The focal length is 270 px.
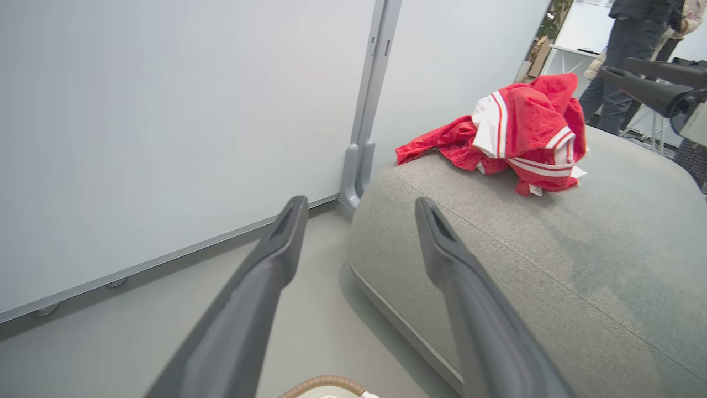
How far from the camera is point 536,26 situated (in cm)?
112.3

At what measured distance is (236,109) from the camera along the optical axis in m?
0.475

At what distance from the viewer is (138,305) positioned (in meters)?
0.498

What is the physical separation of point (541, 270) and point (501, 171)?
179mm

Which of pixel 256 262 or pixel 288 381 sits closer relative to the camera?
pixel 256 262

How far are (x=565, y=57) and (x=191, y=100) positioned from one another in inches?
148.63

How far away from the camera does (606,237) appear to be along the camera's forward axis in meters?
0.340

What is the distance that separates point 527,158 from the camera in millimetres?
364

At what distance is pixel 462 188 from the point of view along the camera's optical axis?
1.335 feet

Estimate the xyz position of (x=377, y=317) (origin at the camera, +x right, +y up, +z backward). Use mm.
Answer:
(48, -276, -575)

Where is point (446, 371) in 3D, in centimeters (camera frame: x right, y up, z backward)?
(14.6, -29.4, -42.4)

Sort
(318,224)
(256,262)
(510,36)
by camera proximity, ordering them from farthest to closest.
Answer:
(510,36)
(318,224)
(256,262)

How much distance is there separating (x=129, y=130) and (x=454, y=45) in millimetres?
843

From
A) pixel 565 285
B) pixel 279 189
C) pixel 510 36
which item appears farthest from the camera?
pixel 510 36

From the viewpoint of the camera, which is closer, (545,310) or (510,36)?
(545,310)

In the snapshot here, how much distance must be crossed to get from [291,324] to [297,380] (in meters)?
0.102

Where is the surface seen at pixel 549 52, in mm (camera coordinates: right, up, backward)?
(2205, 1548, -2967)

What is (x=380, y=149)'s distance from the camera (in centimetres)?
84.2

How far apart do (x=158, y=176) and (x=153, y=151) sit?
0.047 m

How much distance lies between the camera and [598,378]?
0.266m

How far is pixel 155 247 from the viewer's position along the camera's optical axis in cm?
49.9

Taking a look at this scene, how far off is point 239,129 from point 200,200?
160mm

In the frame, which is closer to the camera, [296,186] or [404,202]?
[404,202]
